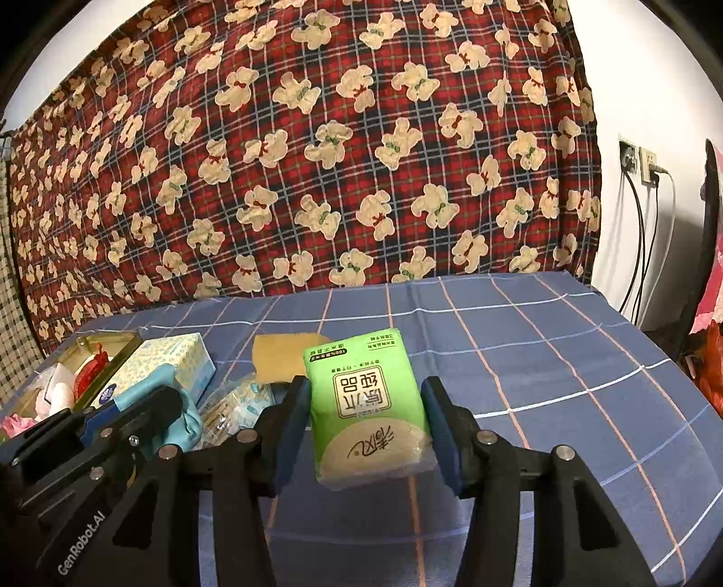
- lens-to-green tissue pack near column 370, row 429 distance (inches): 4.0
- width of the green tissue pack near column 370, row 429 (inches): 1.8
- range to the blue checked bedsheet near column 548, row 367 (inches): 9.0
